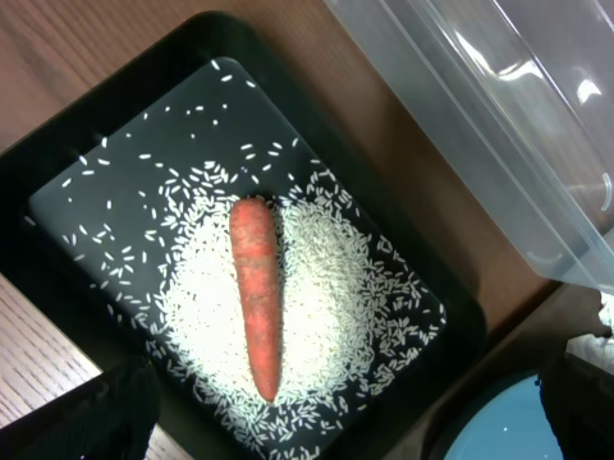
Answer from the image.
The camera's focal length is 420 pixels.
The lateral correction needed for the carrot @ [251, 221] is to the left.
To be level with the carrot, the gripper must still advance 15.9 cm.
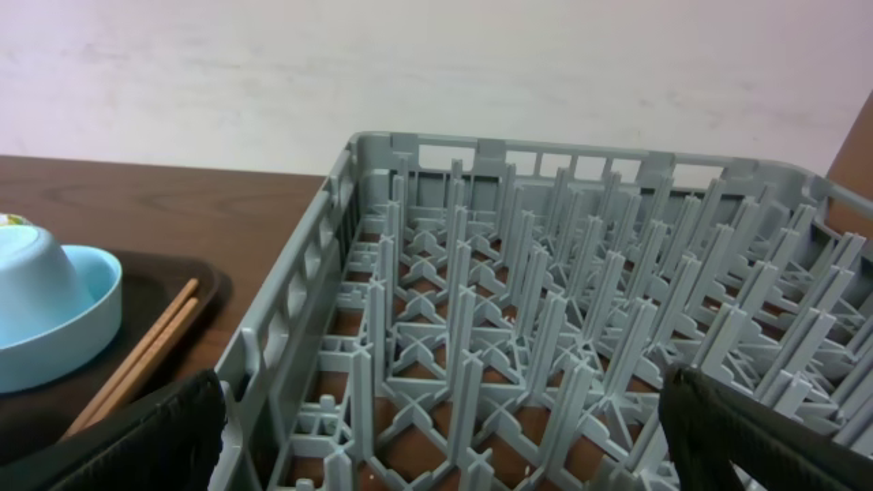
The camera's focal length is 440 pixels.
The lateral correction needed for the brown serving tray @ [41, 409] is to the left.
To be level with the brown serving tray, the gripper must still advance 13.0 cm.
